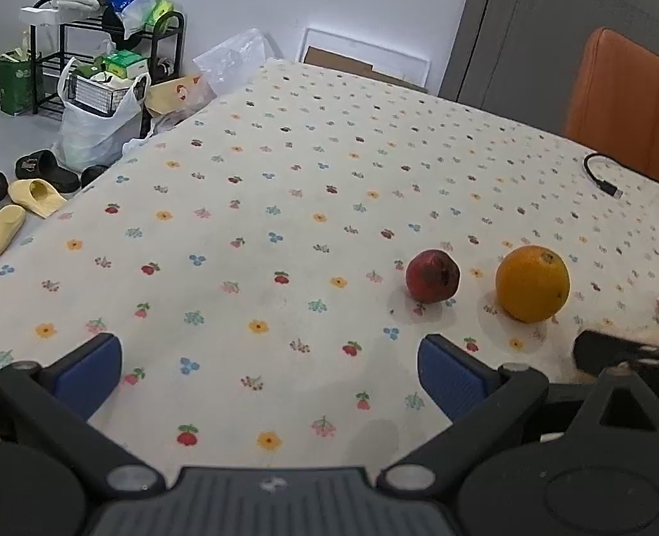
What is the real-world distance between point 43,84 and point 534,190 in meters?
2.075

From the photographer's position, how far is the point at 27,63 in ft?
5.120

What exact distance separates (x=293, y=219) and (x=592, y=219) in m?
0.253

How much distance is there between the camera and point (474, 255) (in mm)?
262

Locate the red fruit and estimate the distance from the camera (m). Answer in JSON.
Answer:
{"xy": [432, 275], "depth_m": 0.209}

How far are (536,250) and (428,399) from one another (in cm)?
9.6

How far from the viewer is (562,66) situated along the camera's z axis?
144.9 centimetres

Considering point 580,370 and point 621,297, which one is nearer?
point 580,370

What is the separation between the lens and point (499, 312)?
0.228 metres

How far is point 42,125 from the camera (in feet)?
5.453

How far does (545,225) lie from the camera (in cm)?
31.3

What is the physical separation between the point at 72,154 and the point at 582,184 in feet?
5.183

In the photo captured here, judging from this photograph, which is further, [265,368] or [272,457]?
[265,368]

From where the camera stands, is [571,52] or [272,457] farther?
[571,52]

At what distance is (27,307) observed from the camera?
0.156m

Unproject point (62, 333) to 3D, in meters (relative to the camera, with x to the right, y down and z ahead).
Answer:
(-0.096, 0.026, 0.153)

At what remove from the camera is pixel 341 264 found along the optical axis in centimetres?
22.7

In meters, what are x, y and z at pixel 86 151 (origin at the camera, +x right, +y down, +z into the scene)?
(-0.827, -0.393, 1.442)

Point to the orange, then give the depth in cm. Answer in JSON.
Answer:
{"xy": [533, 284], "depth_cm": 21.0}
